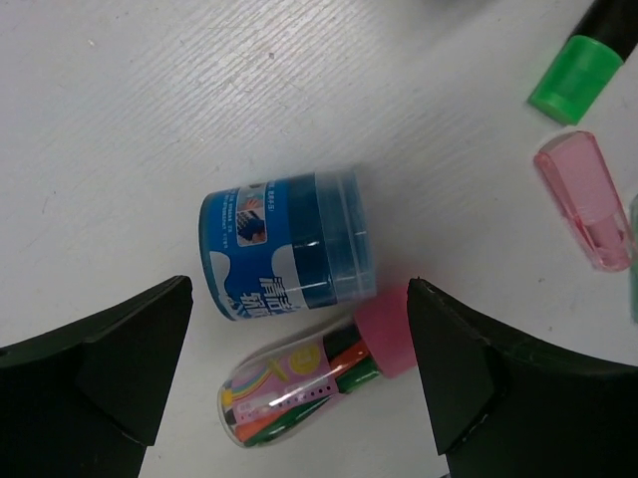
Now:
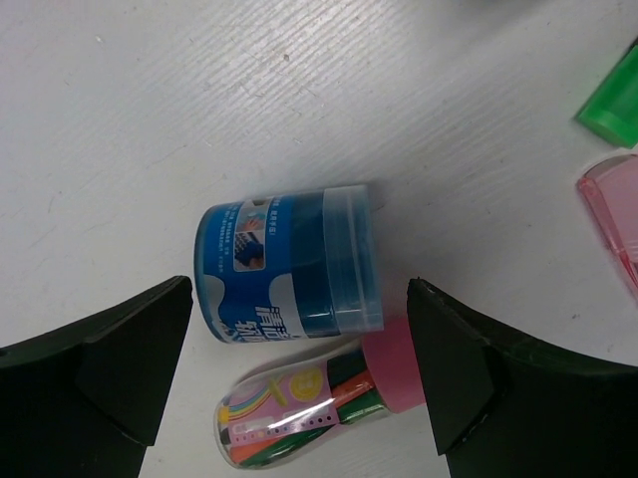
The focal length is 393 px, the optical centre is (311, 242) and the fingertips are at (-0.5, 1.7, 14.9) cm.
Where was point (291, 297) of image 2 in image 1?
[292, 267]
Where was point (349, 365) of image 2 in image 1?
[344, 338]
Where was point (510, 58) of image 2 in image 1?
[469, 51]
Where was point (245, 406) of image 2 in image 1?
[248, 386]
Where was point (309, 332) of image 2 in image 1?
[309, 301]
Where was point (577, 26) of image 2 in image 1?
[523, 22]
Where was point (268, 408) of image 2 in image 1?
[270, 385]
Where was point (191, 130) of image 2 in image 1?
[184, 126]
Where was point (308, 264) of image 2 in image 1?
[306, 237]
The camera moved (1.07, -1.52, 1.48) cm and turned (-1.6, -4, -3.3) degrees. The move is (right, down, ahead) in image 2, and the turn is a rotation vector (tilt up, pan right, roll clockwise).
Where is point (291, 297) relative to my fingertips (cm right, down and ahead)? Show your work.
Match in image 1: (292, 267)
Lens distortion: small
Without the rotation = (292, 267) rotated by (1.6, 4, 3.3) degrees = (318, 256)
Disparity in y = 256 - 297 = -41 px
Pixels from centre = 256 - 242 = 14 px
Depth = (focal length × move down - pixels from centre × move ahead) / disparity = (393 × (-1.52) - 14 × 1.48) / (-41) = (-597.36 - 20.72) / (-41) = -618.08 / (-41) = 15.1 cm
Right of the camera = (x - centre x) × depth / focal length = (291 - 311) × 15.1 / 393 = -0.8 cm
Down from the camera = (y - centre y) × depth / focal length = (297 - 242) × 15.1 / 393 = 2.1 cm
Offset = (right, down, depth) - fingertips = (-0.8, 2.1, 15.1) - (-0.5, 1.7, 14.9) = (-0.3, 0.4, 0.2) cm
Would closing now pinch that exact spot? yes
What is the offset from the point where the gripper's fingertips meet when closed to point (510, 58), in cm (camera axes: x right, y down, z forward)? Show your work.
Match in image 1: (469, 51)
Lens distortion: small
Without the rotation = (469, 51) rotated by (1.6, 4, 3.3) degrees = (516, 41)
Disparity in y = 41 - 58 = -17 px
Pixels from centre = 41 - 242 = -201 px
Depth = (focal length × move down - pixels from centre × move ahead) / disparity = (393 × (-1.52) - (-201) × 1.48) / (-17) = (-597.36 - (-297.48)) / (-17) = -299.88 / (-17) = 17.6 cm
Right of the camera ≈ 9.1 cm
Down from the camera ≈ -8.4 cm
Offset = (right, down, depth) - fingertips = (9.1, -8.4, 17.6) - (-0.5, 1.7, 14.9) = (9.6, -10.1, 2.7) cm
Would closing now pinch that exact spot? no
